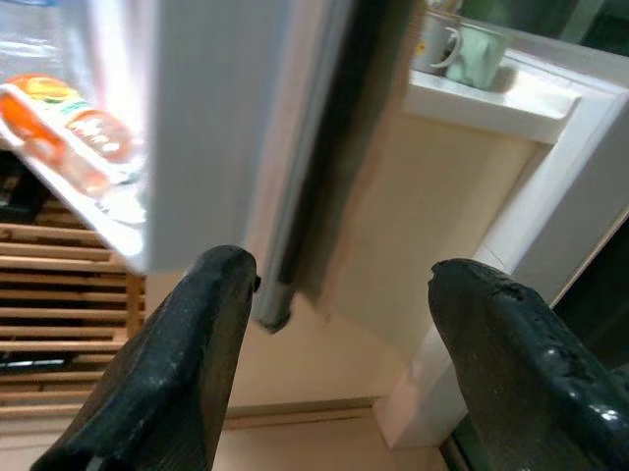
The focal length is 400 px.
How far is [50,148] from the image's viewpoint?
28.7cm

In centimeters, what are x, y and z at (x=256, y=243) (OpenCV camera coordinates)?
(-3.5, 0.8, 24.7)

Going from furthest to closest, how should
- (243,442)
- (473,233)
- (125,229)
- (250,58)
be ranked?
(243,442) → (473,233) → (125,229) → (250,58)

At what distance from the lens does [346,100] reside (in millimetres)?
205

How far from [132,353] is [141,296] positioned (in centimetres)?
66.2

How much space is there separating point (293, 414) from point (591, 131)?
78.0 centimetres

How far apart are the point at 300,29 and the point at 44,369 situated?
91.8 centimetres

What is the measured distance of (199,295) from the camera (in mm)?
70

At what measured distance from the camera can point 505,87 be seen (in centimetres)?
64.6

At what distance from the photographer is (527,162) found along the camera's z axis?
59.8cm

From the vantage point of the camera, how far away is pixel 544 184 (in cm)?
58.3

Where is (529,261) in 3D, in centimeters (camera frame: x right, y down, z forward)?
(34.2, 4.8, 62.2)

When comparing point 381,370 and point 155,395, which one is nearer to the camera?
point 155,395

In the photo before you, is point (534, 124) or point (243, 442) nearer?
point (534, 124)

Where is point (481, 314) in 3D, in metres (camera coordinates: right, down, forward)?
(0.033, 0.016, 0.076)

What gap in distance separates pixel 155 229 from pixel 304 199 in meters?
0.086

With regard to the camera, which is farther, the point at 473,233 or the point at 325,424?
the point at 325,424

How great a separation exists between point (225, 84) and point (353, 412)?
0.896 metres

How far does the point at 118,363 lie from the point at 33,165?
30.0 centimetres

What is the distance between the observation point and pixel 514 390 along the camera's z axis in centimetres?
6.6

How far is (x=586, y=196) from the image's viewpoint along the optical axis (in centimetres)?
56.6

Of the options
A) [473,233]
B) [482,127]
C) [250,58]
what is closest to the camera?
[250,58]

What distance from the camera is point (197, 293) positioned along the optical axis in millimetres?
71
